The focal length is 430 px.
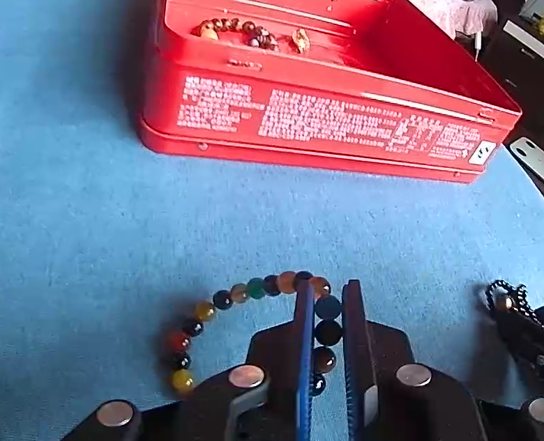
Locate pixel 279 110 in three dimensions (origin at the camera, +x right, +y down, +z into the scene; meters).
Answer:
(0.003, -0.056, 0.214)

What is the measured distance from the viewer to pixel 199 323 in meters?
0.159

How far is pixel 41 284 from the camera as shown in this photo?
5.93 inches

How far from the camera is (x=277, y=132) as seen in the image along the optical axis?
0.226 m

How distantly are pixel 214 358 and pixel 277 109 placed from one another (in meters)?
0.126

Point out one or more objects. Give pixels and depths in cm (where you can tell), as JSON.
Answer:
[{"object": "bracelet", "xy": [215, 321]}, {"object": "bright red tin", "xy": [327, 99], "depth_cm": 21.4}]

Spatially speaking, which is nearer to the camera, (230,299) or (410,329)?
(230,299)

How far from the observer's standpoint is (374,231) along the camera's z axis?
0.228 meters

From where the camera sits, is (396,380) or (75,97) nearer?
(396,380)

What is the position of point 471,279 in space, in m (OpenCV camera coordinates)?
(0.112, 0.036, 0.224)

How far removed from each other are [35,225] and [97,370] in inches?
2.79

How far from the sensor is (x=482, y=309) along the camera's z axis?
0.690 ft

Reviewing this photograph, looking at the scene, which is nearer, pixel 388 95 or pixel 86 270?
pixel 86 270

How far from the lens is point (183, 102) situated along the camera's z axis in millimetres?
199

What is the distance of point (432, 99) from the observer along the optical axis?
0.228 m

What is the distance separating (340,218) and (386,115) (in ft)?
0.211

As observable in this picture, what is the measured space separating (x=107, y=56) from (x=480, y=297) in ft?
0.934

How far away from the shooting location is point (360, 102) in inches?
8.67
